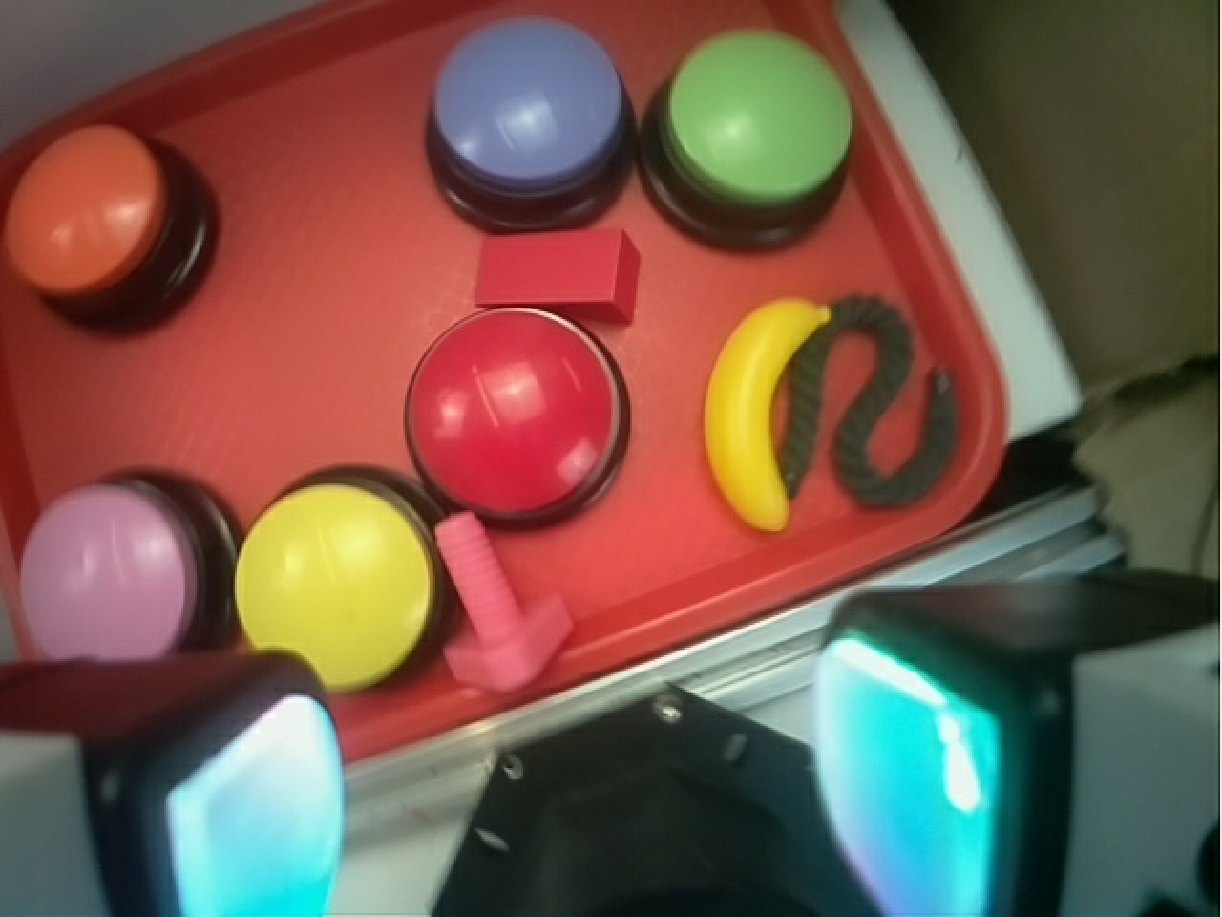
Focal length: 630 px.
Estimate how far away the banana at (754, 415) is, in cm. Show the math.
Physical size ≈ 8.2 cm
Edges: (735, 512), (778, 300)
Size in the image = √((778 − 735)² + (512 − 300)²) = 216 px
Depth = focal length × physical size / size in the image = 630 × 8.2 / 216 = 23.9 cm
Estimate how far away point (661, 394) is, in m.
0.25
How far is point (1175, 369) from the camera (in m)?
0.24
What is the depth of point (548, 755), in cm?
22.6
